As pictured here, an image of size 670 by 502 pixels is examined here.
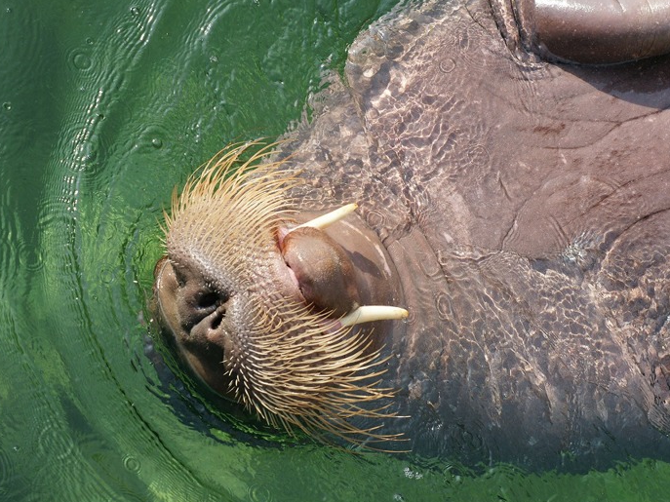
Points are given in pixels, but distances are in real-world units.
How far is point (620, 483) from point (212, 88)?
361 centimetres

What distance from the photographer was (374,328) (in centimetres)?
430

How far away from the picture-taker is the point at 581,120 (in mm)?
4634

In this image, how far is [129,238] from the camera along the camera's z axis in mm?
5610

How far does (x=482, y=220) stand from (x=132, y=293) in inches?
87.2

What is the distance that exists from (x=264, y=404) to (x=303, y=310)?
17.7 inches

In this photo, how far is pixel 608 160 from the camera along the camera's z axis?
454 cm

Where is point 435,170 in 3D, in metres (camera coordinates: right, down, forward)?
(0.55, -0.44, 4.82)

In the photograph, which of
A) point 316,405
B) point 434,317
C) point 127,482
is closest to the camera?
point 316,405

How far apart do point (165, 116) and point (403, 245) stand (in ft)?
6.64

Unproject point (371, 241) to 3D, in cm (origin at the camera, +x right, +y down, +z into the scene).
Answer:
(19, -5, 456)

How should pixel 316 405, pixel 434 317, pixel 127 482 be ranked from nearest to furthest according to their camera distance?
pixel 316 405 < pixel 434 317 < pixel 127 482

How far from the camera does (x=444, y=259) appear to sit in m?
4.75

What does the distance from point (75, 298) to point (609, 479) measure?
11.5 feet

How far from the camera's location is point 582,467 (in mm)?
5061

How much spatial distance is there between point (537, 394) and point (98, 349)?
106 inches

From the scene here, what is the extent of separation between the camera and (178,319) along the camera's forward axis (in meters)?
3.98

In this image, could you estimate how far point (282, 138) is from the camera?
17.0 ft

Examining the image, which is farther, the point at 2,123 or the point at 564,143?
the point at 2,123

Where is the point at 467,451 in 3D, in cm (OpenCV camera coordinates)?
(74, 112, 496)

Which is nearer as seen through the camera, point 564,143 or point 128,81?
point 564,143

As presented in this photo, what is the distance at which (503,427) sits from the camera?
15.5 feet

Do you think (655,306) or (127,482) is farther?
(127,482)
